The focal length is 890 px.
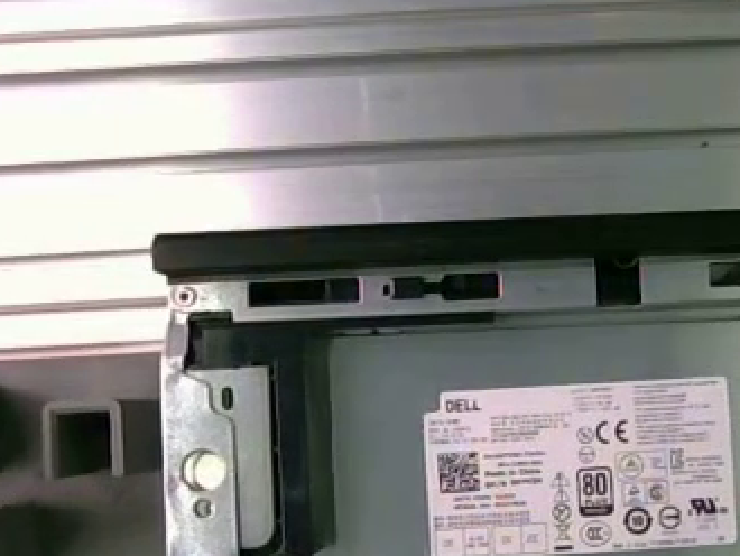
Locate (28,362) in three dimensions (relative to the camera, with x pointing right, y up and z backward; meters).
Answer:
(-0.143, -0.037, -0.393)

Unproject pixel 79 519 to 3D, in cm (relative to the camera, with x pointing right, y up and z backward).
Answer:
(-12.1, -10.2, -38.1)

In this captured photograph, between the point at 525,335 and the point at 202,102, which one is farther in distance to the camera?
the point at 202,102

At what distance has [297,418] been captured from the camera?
21.4 centimetres

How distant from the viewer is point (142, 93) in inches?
16.09

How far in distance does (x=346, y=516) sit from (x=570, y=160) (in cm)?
22.0

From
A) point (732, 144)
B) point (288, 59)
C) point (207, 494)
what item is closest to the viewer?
point (207, 494)

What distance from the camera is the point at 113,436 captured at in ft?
1.123

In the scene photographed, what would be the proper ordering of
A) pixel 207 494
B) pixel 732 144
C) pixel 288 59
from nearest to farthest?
1. pixel 207 494
2. pixel 732 144
3. pixel 288 59

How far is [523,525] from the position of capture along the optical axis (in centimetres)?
21.4

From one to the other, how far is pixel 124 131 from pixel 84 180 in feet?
0.090

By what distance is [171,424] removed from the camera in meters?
0.214

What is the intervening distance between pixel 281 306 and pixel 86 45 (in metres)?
0.244

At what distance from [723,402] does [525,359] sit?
0.167ft

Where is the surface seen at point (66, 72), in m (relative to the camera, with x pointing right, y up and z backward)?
(-0.129, 0.087, -0.414)

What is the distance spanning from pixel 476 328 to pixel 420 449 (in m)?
0.033

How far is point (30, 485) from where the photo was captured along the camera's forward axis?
0.385 meters

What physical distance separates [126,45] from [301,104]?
0.080 metres

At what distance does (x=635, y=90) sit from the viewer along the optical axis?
38.7 cm

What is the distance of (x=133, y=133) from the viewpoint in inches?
16.01

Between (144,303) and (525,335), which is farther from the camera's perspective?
(144,303)

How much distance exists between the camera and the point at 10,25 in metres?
0.419
